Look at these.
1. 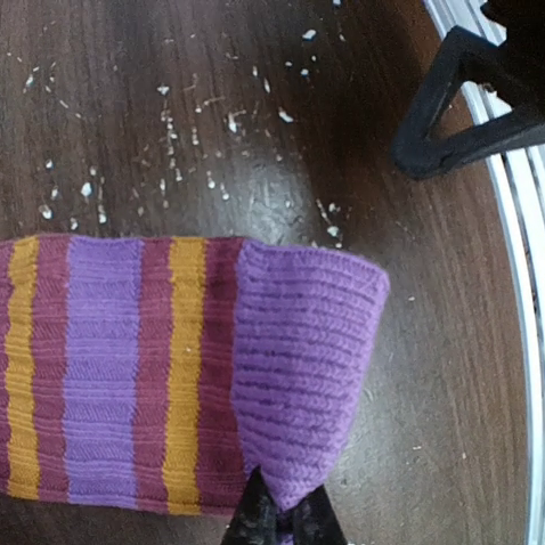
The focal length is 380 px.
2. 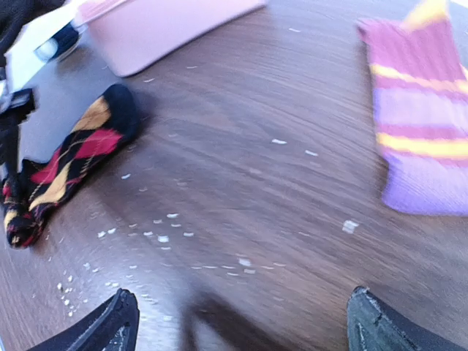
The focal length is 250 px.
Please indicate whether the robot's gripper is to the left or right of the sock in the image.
left
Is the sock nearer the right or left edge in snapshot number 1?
left
